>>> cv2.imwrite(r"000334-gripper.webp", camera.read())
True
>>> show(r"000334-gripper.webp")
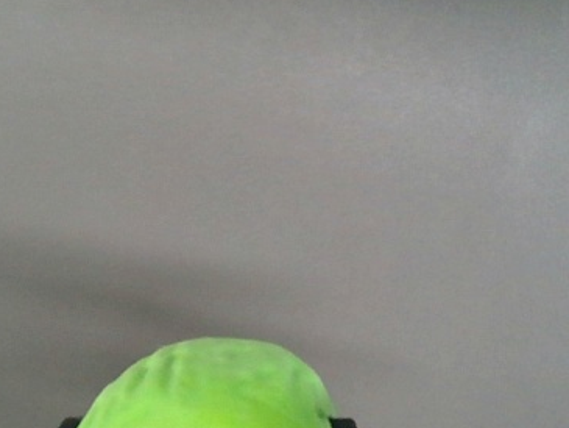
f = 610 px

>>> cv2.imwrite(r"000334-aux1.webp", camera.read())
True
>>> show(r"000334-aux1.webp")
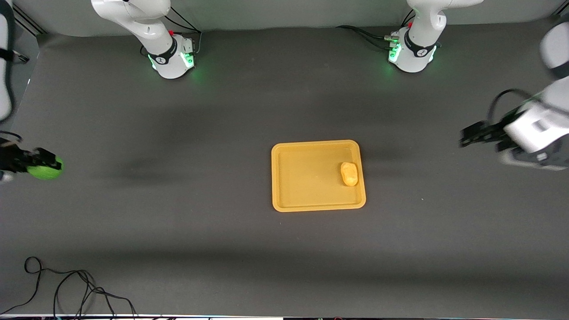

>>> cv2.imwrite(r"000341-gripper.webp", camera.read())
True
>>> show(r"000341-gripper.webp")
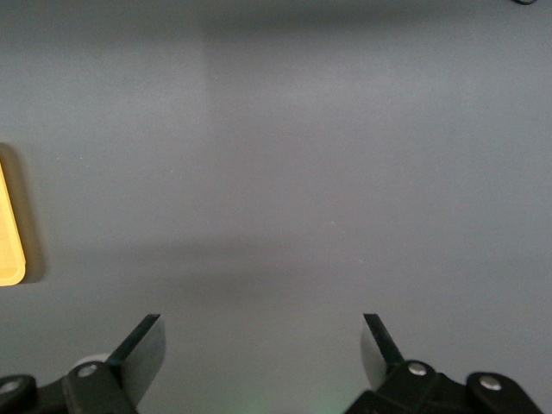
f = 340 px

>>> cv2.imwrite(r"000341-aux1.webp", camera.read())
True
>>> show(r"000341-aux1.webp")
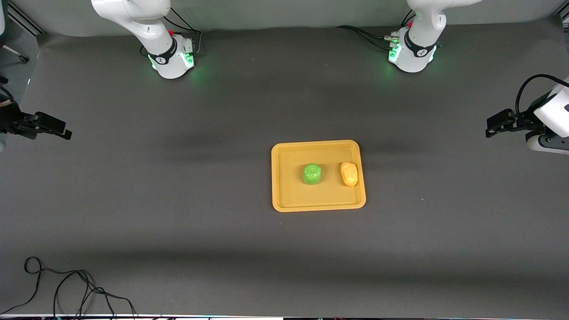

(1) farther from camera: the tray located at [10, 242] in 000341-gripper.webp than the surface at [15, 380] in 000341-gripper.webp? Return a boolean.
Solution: True
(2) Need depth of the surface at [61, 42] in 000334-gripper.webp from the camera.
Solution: 42 cm
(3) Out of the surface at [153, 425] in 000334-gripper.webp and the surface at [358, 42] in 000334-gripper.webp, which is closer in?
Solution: The surface at [153, 425] in 000334-gripper.webp
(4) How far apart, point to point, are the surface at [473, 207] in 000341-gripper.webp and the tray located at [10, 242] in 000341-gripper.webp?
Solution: 84 cm
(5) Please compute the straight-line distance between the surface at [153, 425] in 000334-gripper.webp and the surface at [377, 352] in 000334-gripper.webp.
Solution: 35 cm
